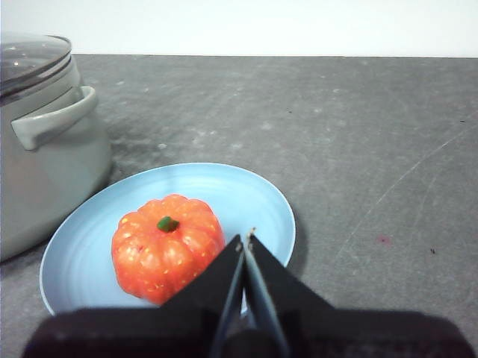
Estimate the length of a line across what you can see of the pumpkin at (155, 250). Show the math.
True size ≈ 7.8 cm
Endpoints: (117, 280), (209, 208)
Size in the image = √((209 - 117)² + (280 - 208)²) = 117 px
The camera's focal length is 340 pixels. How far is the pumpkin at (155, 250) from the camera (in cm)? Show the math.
Distance = focal length · true size / size in the image = 340 · 7.8 / 117 = 22.7 cm
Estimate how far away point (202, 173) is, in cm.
35.3
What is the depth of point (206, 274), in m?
0.094
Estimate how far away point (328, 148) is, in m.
0.406
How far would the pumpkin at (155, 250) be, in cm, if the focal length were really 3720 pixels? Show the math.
Distance = focal length · true size / size in the image = 3720 · 7.8 / 117 = 248.0 cm
